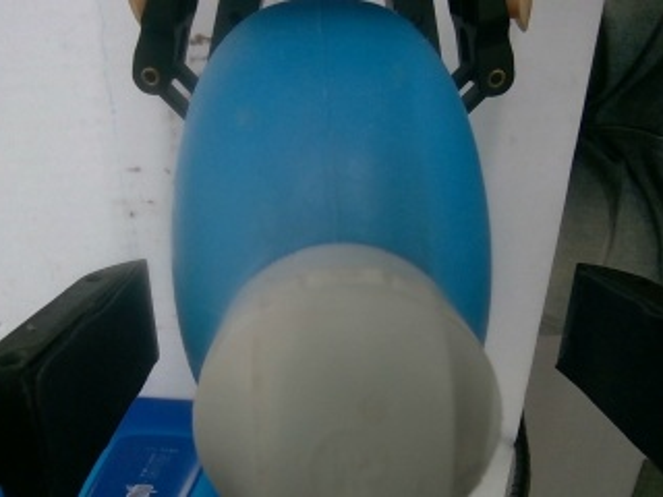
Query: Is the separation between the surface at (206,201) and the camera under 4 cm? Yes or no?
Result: No.
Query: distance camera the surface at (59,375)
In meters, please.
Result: 0.062 m.
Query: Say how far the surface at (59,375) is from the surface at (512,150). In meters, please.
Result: 0.291 m.
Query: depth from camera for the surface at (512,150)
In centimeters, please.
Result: 29.4 cm.
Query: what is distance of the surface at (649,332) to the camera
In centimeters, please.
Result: 7.3 cm.
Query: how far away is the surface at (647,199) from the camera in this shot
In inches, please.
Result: 16.1 in.
